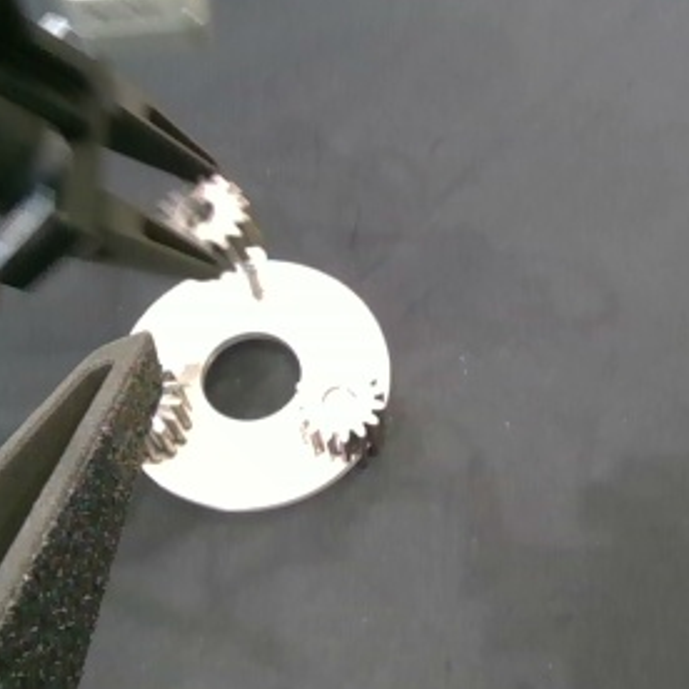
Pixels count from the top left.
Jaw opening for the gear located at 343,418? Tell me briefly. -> Maybe 4cm.
